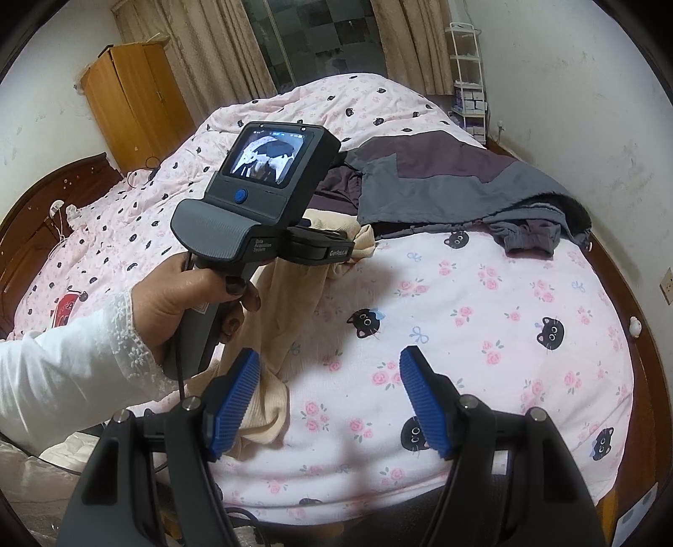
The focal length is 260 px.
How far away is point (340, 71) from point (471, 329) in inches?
85.55

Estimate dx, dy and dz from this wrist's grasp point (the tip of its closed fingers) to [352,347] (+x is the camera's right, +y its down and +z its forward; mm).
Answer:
(20, 19, 97)

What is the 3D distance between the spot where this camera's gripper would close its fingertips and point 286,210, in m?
0.089

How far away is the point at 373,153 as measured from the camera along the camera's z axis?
46.7 cm

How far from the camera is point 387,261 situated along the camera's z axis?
0.283 m

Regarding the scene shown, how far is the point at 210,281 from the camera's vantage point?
0.140 m

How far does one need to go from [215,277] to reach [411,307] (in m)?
0.172

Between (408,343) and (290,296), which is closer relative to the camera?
(408,343)

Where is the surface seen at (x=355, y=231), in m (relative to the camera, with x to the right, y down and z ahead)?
(0.031, -0.061, 0.293)

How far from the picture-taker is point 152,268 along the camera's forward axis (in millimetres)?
452

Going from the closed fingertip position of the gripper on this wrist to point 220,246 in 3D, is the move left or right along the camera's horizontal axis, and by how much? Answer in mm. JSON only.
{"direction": "left", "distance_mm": 61}

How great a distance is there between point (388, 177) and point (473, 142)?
0.976ft

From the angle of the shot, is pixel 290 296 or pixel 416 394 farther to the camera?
pixel 290 296

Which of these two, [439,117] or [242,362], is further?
[439,117]

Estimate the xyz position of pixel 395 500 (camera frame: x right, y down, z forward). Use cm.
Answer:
(4.8, 15.6, 13.5)

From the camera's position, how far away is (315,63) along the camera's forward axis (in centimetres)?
148.1

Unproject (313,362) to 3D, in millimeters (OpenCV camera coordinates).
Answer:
(-14, 71, 228)

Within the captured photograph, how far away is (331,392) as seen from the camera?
0.205m

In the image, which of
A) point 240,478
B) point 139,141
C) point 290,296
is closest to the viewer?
point 240,478

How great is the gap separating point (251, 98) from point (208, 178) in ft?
4.611

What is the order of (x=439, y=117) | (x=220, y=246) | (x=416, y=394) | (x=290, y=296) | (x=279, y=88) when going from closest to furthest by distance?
(x=416, y=394) → (x=220, y=246) → (x=290, y=296) → (x=439, y=117) → (x=279, y=88)

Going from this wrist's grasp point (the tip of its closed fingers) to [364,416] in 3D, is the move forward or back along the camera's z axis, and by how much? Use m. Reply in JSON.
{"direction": "forward", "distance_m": 0.054}

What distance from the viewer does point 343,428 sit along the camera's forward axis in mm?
182

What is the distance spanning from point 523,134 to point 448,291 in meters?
1.584

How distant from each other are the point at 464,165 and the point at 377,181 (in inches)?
5.97

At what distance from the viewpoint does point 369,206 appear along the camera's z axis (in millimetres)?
355

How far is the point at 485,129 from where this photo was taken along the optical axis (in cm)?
143.3
